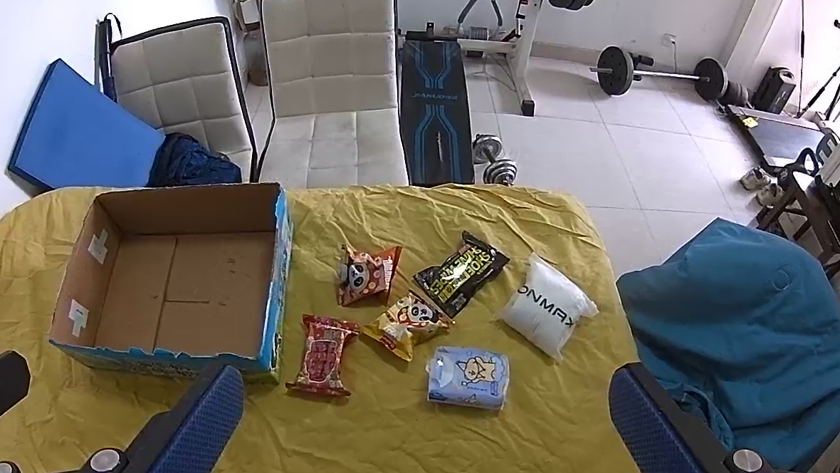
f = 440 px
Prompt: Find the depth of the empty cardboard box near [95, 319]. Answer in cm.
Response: The distance between the lens and the empty cardboard box near [95, 319] is 52.0 cm.

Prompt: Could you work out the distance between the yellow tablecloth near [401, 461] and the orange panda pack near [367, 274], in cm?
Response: Between the yellow tablecloth near [401, 461] and the orange panda pack near [367, 274], the distance is 25.5 cm.

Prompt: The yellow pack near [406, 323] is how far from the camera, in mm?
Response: In this image, the depth of the yellow pack near [406, 323] is roughly 564 mm.

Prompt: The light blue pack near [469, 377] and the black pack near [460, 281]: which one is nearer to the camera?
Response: In the depth comparison of the light blue pack near [469, 377] and the black pack near [460, 281], the closer one is the light blue pack.

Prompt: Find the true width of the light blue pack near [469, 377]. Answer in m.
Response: Side to side, the width of the light blue pack near [469, 377] is about 0.102 m.

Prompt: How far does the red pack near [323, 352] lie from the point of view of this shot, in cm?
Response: The red pack near [323, 352] lies at roughly 53.1 cm from the camera.

